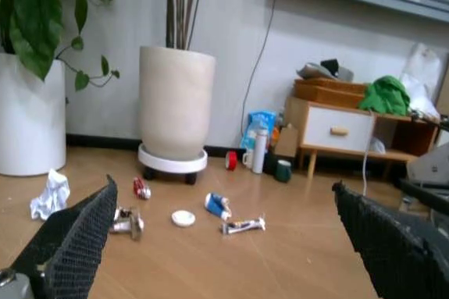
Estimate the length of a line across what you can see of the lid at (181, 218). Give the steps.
True size ≈ 9.7 cm
Edges: (171, 218), (195, 218)
Apparent size = 195 - 171 = 24 px
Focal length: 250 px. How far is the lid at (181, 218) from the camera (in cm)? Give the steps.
Depth = focal length * true size / apparent size = 250 * 9.7 / 24 = 101.0 cm
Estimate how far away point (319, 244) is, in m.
1.00
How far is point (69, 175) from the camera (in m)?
1.26
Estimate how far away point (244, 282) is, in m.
0.76
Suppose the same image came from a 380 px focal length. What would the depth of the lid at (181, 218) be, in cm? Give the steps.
Depth = focal length * true size / apparent size = 380 * 9.7 / 24 = 153.6 cm
